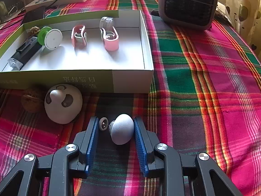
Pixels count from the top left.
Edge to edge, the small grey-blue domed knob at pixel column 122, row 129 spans 0.8 in.
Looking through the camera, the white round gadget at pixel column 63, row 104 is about 4.9 in away.
